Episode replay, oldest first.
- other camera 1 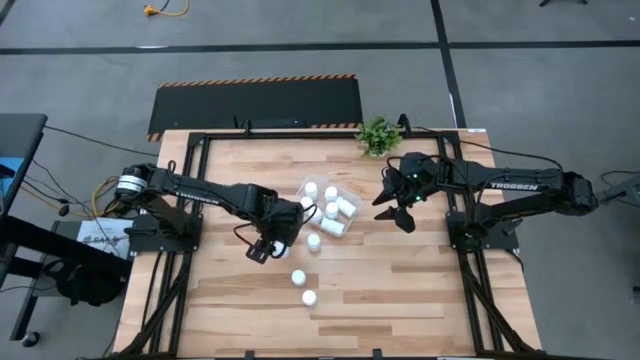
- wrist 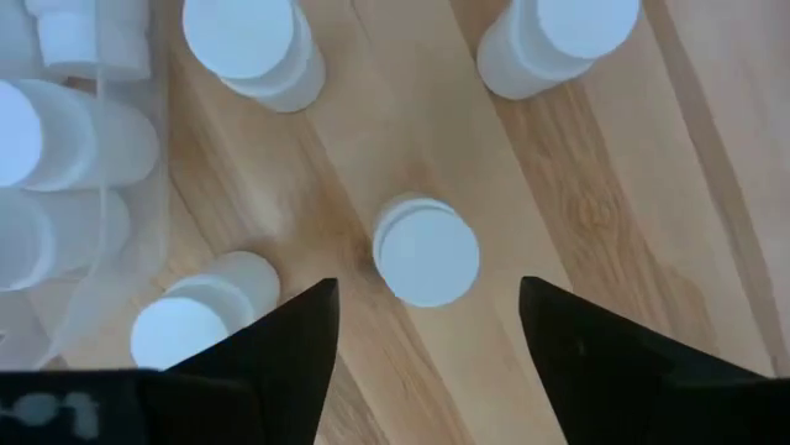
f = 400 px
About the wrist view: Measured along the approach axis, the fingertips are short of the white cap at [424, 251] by 34 mm.
